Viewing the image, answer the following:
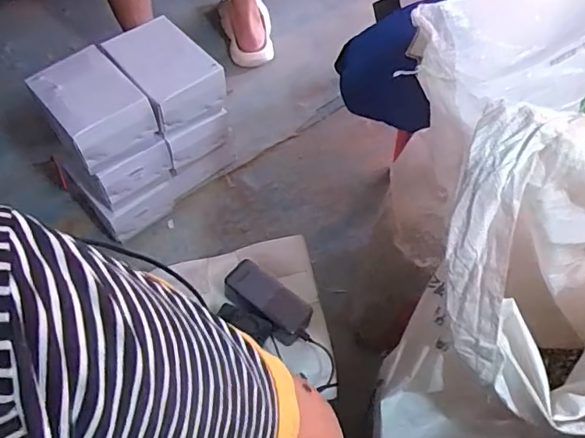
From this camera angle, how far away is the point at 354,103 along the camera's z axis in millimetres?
971

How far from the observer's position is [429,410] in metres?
0.635

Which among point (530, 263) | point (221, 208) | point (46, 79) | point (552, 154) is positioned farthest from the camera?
point (221, 208)

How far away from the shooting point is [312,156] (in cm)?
113.2

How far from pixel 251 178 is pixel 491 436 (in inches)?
26.85

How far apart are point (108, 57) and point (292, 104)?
474mm

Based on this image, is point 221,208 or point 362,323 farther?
point 221,208

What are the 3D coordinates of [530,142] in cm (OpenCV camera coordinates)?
(18.1, -5.8, 38.3)

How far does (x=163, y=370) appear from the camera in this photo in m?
0.263

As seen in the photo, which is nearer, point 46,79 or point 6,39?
point 46,79

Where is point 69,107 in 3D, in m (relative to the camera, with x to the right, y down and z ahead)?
(-0.345, -0.172, 0.782)

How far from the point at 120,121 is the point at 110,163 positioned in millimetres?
76

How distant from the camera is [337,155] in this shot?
113.3cm

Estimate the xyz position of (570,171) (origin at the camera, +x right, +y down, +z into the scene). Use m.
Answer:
(0.239, -0.041, 0.433)

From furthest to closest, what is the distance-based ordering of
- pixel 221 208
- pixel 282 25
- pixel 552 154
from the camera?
pixel 282 25 → pixel 221 208 → pixel 552 154

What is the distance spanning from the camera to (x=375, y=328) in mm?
875

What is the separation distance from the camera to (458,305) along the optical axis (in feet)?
1.470

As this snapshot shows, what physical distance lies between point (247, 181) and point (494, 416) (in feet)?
2.247

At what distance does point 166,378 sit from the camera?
0.873 ft

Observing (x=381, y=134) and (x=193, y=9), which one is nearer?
(x=381, y=134)

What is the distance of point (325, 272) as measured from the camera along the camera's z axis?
1.004 meters

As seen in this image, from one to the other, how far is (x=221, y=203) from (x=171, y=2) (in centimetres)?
70.5

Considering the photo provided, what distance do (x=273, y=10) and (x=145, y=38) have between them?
2.183 ft
